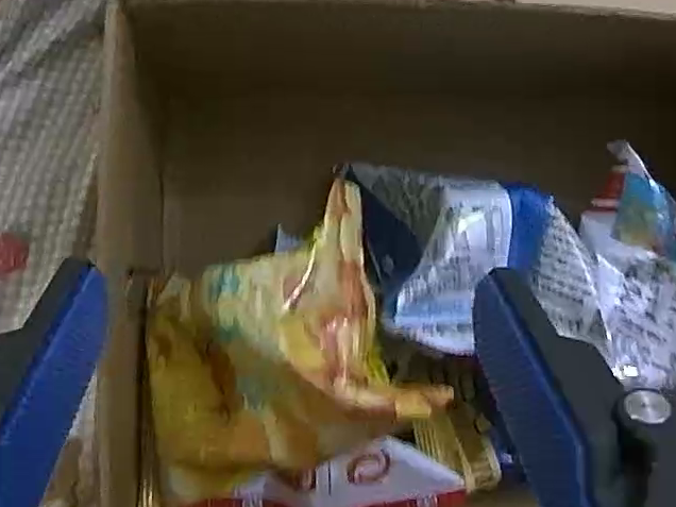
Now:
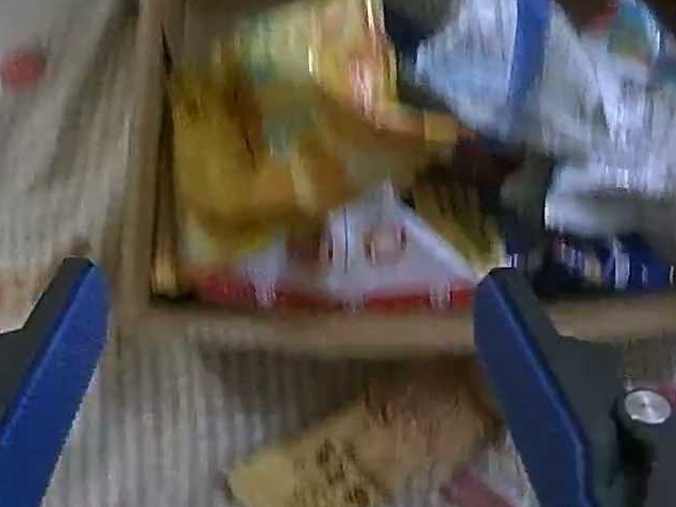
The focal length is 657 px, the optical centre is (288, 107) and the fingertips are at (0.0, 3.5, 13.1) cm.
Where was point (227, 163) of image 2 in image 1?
[204, 411]
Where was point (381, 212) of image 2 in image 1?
[361, 451]
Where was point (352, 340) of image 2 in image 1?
out of view
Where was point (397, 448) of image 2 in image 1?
out of view
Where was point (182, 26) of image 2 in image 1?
[157, 240]
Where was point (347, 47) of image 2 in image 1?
[319, 304]
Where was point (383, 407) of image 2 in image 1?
out of view
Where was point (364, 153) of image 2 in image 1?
[336, 427]
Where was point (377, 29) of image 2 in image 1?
[355, 263]
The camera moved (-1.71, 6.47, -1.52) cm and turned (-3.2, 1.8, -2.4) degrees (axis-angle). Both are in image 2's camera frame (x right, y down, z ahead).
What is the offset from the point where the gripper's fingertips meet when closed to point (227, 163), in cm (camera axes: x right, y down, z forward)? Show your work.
In image 1: (204, 411)
Lens distortion: too large to triangulate
Estimated depth ≈ 20.8 cm
Right of the camera = (x − centre x) × depth ÷ focal length = (227 − 288) × 20.8 ÷ 657 = -1.9 cm
Down from the camera = (y − centre y) × depth ÷ focal length = (163 − 107) × 20.8 ÷ 657 = 1.8 cm
Offset = (right, down, depth) − fingertips = (-1.9, 1.8, 20.8) − (0.0, 3.5, 13.1) = (-1.9, -1.7, 7.7) cm
Between the fingers? no
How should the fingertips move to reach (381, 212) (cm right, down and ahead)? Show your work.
In image 1: (361, 451)
Lens distortion: too large to triangulate
Estimated depth ≈ 21.9 cm
Right of the camera = (x − centre x) × depth ÷ focal length = (381 − 288) × 21.9 ÷ 657 = 3.1 cm
Down from the camera = (y − centre y) × depth ÷ focal length = (212 − 107) × 21.9 ÷ 657 = 3.5 cm
Offset = (right, down, depth) − fingertips = (3.1, 3.5, 21.9) − (0.0, 3.5, 13.1) = (3.1, 0.0, 8.8) cm
Between the fingers? no
